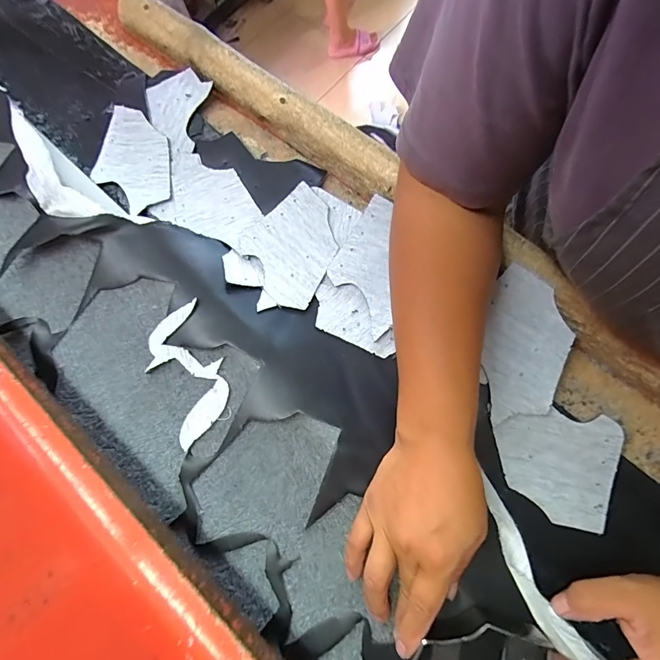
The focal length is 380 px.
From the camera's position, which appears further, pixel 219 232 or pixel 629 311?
pixel 219 232

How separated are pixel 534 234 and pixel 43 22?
682 millimetres

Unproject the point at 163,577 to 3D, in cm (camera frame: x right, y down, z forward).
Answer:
(-11.4, 16.9, 26.0)

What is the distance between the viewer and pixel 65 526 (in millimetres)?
250

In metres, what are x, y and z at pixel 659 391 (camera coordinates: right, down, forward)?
(0.282, 0.053, 0.326)

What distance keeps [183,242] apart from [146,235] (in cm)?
3.9

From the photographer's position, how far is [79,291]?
15.70 inches

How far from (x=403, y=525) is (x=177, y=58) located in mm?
568

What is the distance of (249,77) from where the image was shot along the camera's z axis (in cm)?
42.5

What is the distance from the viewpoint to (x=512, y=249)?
1.144 feet

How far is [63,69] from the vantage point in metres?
0.51

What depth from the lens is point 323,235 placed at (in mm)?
405

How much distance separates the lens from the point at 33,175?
429 millimetres

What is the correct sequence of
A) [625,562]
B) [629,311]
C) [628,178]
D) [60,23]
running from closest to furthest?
[628,178] < [629,311] < [625,562] < [60,23]

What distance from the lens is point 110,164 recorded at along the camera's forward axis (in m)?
0.46

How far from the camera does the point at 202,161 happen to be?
448mm

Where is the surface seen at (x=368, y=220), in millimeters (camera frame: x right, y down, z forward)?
(40, -113, 391)

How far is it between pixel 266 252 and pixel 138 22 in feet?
1.16

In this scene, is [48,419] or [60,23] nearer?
[48,419]

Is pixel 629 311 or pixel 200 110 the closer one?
pixel 629 311

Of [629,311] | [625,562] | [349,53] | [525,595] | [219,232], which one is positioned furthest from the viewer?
[349,53]

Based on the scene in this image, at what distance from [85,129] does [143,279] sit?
0.26 metres

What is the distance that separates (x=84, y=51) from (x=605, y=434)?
2.432 ft
